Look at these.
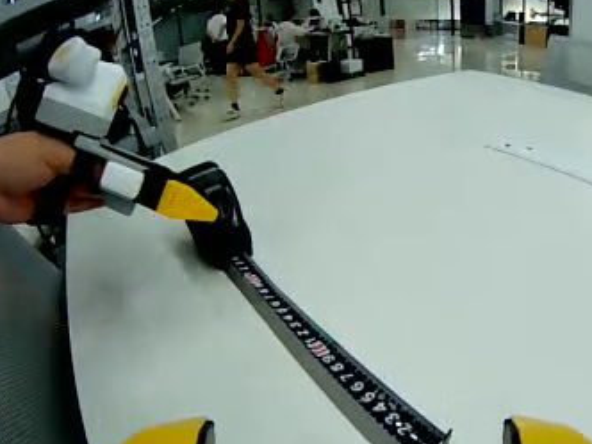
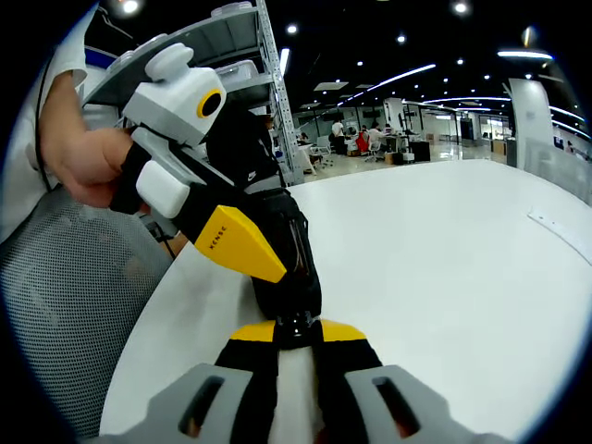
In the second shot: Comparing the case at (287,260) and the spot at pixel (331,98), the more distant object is the spot at pixel (331,98).
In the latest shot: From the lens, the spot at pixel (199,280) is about 20.6cm away.
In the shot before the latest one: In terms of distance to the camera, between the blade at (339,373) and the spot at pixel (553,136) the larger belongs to the spot at pixel (553,136).
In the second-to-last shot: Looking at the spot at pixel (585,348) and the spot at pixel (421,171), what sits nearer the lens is the spot at pixel (585,348).
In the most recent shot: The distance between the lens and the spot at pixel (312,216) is 30.8cm.
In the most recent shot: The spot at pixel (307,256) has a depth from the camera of 12.5cm.
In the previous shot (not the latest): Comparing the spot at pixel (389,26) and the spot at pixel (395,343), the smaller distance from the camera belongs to the spot at pixel (395,343).
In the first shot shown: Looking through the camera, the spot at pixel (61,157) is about 25.1cm away.
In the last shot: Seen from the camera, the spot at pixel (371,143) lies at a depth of 429.2cm.
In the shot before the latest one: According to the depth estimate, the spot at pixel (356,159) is 51.1cm from the camera.
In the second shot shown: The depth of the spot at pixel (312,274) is 12.6cm.
